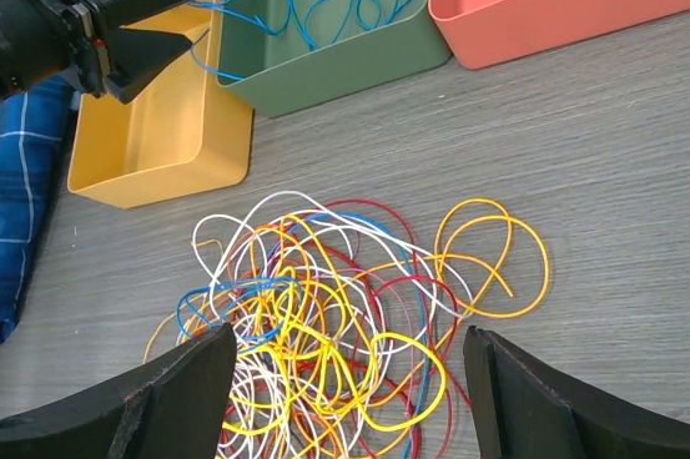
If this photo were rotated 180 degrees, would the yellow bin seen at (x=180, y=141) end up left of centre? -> No
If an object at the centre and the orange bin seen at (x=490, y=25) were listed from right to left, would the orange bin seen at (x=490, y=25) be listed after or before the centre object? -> Before
